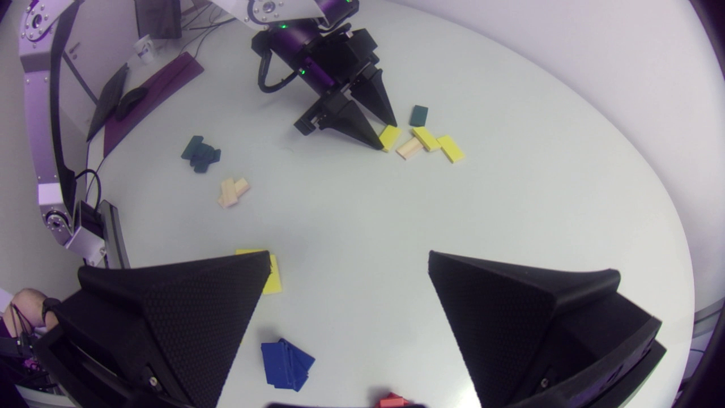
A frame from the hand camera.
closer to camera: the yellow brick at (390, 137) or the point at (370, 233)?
point at (370, 233)

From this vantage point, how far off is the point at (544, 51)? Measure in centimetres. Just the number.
41.3

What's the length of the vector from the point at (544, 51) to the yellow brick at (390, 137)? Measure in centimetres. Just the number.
47.9

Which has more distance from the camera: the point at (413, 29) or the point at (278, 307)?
point at (413, 29)

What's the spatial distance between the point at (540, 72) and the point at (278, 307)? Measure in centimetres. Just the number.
66.1

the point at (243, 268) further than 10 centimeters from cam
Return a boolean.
False

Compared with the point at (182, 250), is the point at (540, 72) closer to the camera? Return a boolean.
False

